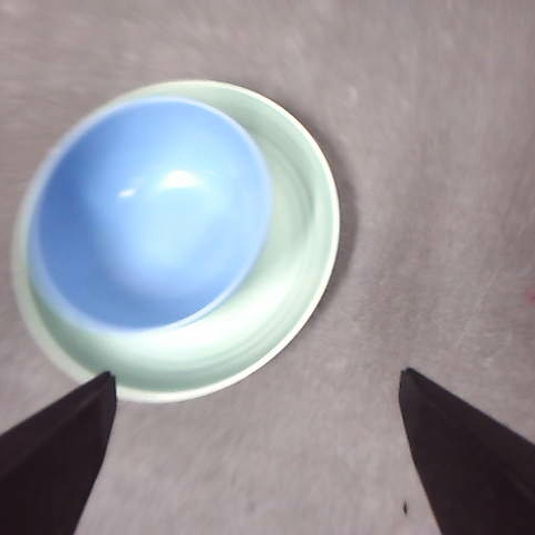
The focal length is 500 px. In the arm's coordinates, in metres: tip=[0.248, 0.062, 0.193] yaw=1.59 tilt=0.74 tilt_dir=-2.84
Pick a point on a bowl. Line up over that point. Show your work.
Bowl: at (151, 207)
Spot straight below the gripper: (331, 416)
Error right in the picture ≈ -0.113 m
Error up in the picture ≈ 0.132 m
Picture right, in the arm's axes = (cos(yaw), sin(yaw)) = (cos(1.59), sin(1.59)) = (-0.019, 1.000)
Picture up, in the arm's axes = (-sin(yaw), cos(yaw)) = (-1.000, -0.019)
Move = error right * picture right + error up * picture up = -0.113 * (-0.019, 1.000) + 0.132 * (-1.000, -0.019) = (-0.130, -0.116) m
Target = tip + move = (0.248, 0.062) + (-0.130, -0.116) = (0.118, -0.054) m
Distance to move = sqrt((-0.130)^2 + (-0.116)^2) = 0.174 m
Lined up before moving (within 0.02 m)? 0.174 >= 0.02, so no
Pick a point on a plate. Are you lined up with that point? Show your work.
Plate: at (282, 290)
Spot straight below the gripper: (331, 416)
Error right in the picture ≈ -0.026 m
Error up in the picture ≈ 0.072 m
Picture right, in the arm's axes = (cos(yaw), sin(yaw)) = (cos(1.59), sin(1.59)) = (-0.019, 1.000)
Picture up, in the arm's axes = (-sin(yaw), cos(yaw)) = (-1.000, -0.019)
Move = error right * picture right + error up * picture up = -0.026 * (-0.019, 1.000) + 0.072 * (-1.000, -0.019) = (-0.072, -0.027) m
Target = tip + move = (0.248, 0.062) + (-0.072, -0.027) = (0.176, 0.035) m
Distance to move = sqrt((-0.072)^2 + (-0.027)^2) = 0.077 m
Lined up (within 0.02 m)? 0.077 >= 0.02, so no
